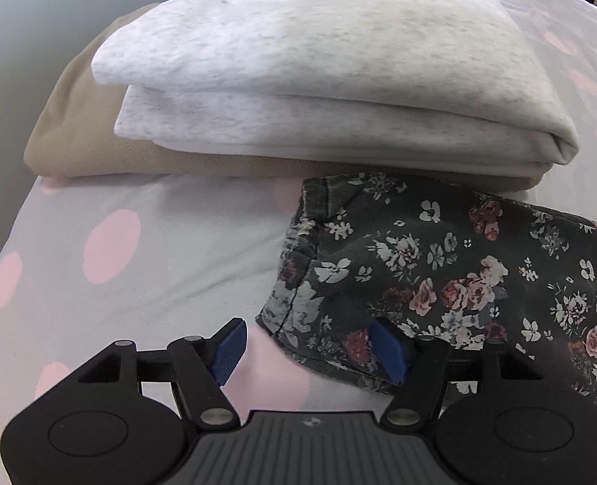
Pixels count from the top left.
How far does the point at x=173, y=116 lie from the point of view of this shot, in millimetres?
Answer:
169 mm
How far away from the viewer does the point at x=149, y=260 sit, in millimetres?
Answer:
235 mm
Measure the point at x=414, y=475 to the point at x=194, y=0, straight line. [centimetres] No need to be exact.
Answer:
22 cm
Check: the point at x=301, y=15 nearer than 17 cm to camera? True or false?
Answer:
true
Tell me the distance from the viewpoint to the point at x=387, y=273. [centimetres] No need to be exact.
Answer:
18 cm
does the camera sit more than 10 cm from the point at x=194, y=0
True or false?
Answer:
true
